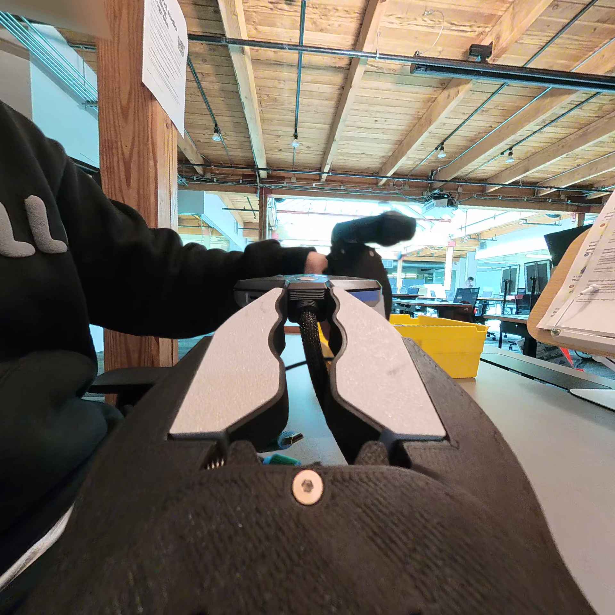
From this vantage point, how far off is point 301,128? I need it in metres.
~4.13 m
I need the actual distance from point 134,28 to point 145,354, not the on-screen one. I need it in metres.
~1.01 m
Can you tell how far point 227,105 is from the camera? I need it in metres.
~3.66 m
Distance from camera: which is greater, point 208,10 or point 446,314?
Point 446,314
